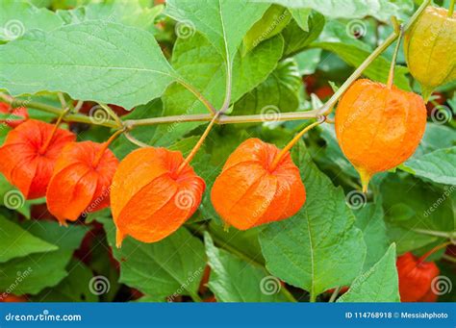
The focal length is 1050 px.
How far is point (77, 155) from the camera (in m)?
0.605
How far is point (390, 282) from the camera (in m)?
0.563
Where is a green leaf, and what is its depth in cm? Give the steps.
Pixel: (316, 237)
Edges: (300, 142), (314, 296)
Span in the image = √((314 - 300)² + (296 - 142)²) = 155 px
True span ≈ 9.2 cm
Depth = focal length · true span / span in the image = 1050 · 9.2 / 155 = 62.3 cm
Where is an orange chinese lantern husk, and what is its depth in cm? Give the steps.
Pixel: (378, 126)
Edges: (364, 189), (393, 87)
Span in the image = √((393 - 364)² + (189 - 87)²) = 106 px
True span ≈ 5.3 cm
Depth = focal length · true span / span in the image = 1050 · 5.3 / 106 = 52.5 cm
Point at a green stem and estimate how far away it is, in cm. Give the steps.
Pixel: (394, 59)
Edges: (388, 88), (401, 25)
Span in the image = √((401 - 388)² + (88 - 25)²) = 64 px
True span ≈ 3.2 cm
Depth = focal length · true span / span in the image = 1050 · 3.2 / 64 = 52.5 cm
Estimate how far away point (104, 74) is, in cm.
56.3
